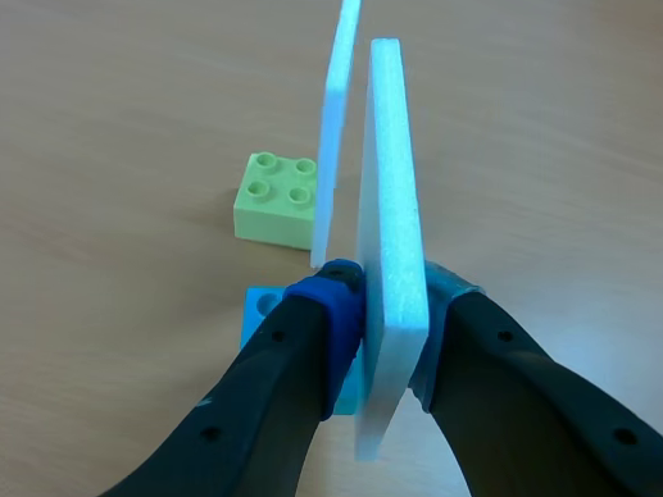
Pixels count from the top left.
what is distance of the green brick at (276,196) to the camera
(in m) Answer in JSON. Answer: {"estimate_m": 0.19}
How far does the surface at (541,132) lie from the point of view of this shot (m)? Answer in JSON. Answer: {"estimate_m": 0.27}
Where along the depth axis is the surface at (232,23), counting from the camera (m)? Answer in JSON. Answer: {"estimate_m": 0.28}
